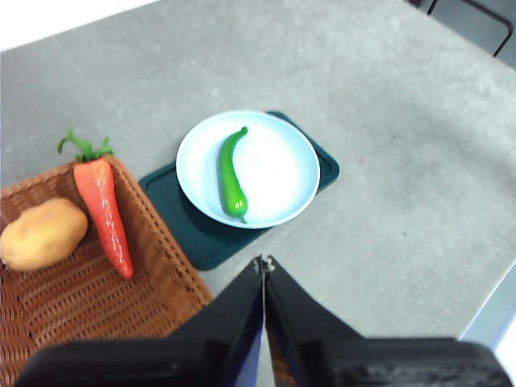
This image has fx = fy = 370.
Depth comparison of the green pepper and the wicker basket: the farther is the green pepper.
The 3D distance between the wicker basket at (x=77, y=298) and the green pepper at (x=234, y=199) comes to 210 millimetres.
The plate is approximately 202 millimetres in width.
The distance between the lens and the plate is 558 millimetres.
